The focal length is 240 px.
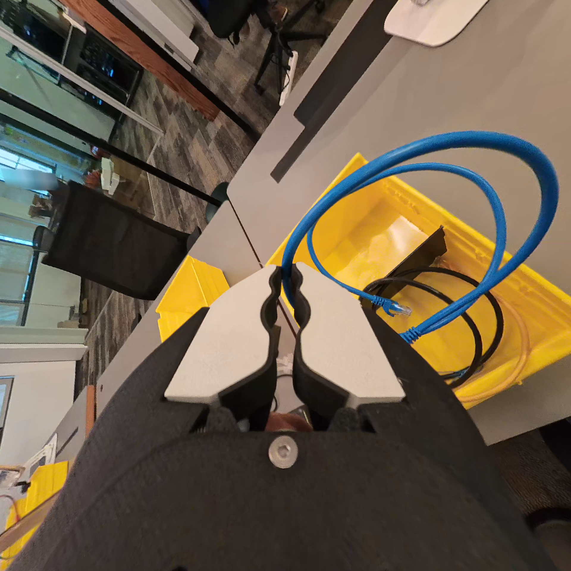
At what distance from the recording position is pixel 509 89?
30.7 centimetres

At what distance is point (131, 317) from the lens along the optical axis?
3.05m

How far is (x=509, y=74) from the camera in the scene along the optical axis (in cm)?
31.1

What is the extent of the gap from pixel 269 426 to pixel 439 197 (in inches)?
14.24

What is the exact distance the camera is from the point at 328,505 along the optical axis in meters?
0.04

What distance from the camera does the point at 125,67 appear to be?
4832 mm

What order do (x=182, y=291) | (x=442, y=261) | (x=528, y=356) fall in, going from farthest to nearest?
1. (x=182, y=291)
2. (x=442, y=261)
3. (x=528, y=356)

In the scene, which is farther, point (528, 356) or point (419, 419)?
point (528, 356)

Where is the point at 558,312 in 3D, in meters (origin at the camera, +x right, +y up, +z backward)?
(0.224, -0.022, -0.197)

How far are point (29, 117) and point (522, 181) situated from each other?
711.2 cm

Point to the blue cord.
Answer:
(438, 146)

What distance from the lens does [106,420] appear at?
0.06 m

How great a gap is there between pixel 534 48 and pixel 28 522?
142.3 centimetres

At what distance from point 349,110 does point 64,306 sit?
18.948 feet

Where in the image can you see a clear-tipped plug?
(398, 309)

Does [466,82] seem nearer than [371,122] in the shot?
Yes

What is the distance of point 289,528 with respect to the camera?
4.0 cm

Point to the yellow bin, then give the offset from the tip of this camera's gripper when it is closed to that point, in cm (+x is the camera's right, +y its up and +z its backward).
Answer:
(540, 315), offset (24.1, -3.9, -8.4)

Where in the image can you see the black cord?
(473, 328)

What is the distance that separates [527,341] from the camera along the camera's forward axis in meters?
0.22

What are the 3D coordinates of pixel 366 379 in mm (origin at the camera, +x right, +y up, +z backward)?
(23, -26, -67)
